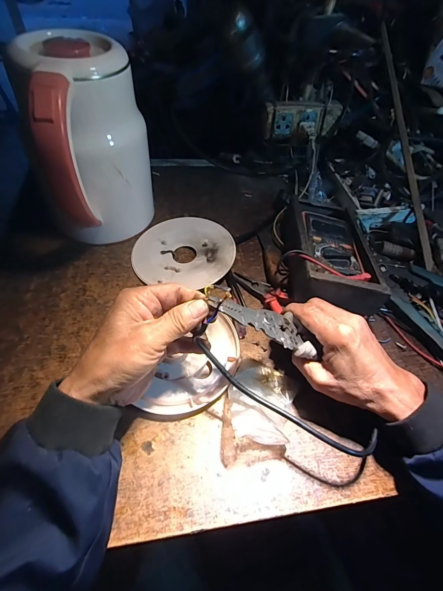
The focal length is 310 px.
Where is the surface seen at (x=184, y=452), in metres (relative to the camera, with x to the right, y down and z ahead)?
(-0.037, 0.158, 0.312)

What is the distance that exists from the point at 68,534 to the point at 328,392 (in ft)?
0.809

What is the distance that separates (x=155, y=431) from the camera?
32.1 centimetres

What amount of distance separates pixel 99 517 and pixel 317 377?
222 mm

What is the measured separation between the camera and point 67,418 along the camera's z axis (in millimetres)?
230

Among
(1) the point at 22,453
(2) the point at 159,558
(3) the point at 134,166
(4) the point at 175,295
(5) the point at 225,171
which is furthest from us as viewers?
(5) the point at 225,171

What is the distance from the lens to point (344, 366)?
0.299 meters

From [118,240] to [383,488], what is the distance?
0.452 m

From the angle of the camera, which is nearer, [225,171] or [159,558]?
[159,558]

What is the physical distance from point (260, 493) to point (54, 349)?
0.271m

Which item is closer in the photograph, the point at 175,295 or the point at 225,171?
the point at 175,295

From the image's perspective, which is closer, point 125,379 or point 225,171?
point 125,379

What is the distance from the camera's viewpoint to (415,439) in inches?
11.28

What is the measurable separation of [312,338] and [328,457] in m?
0.126

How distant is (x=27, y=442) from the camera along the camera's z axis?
0.709 feet

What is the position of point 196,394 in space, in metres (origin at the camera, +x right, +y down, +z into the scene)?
(-0.027, 0.108, 0.338)

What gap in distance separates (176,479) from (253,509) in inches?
3.08

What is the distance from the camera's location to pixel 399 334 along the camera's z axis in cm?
42.4

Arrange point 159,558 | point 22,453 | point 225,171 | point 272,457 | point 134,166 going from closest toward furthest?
point 22,453, point 272,457, point 134,166, point 159,558, point 225,171

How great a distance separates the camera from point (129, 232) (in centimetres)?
47.8

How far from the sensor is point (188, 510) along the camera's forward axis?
28.4cm

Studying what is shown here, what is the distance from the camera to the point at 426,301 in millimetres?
453

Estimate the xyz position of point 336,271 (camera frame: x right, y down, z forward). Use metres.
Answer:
(0.139, -0.029, 0.375)
